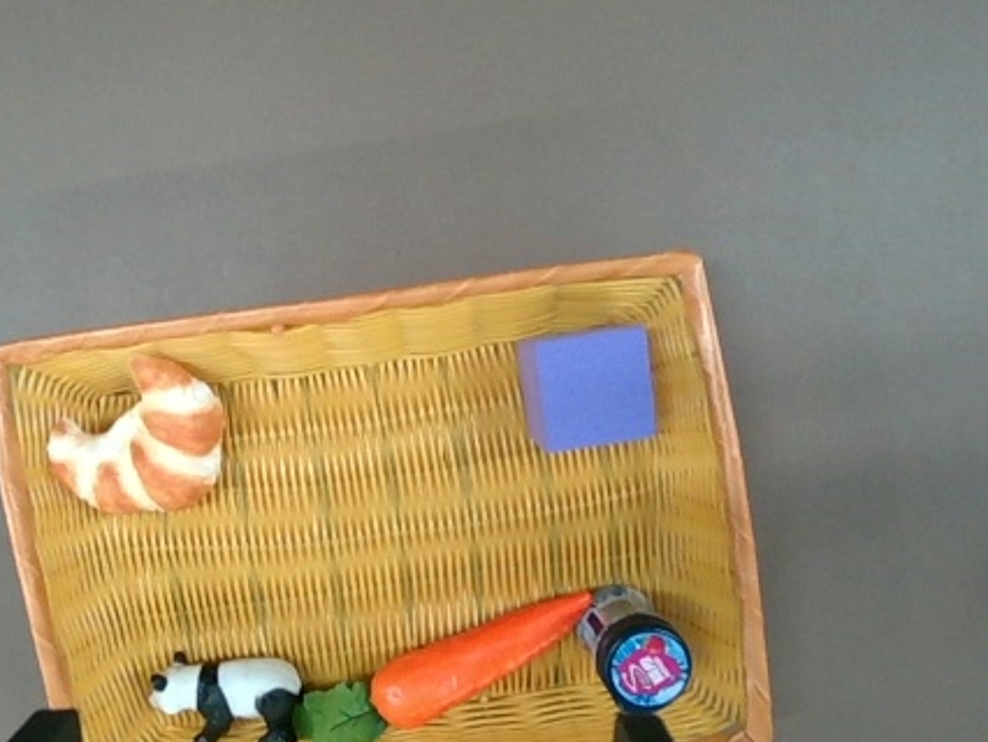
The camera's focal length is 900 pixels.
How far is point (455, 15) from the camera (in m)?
0.534
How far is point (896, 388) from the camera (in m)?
0.552
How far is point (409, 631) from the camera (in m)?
0.556
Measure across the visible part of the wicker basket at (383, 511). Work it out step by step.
Physical size ≈ 39.8 cm
Edge pixels: (25, 598), (745, 498)
Size in the image = √((745 - 25)² + (598 - 498)²) = 727 px
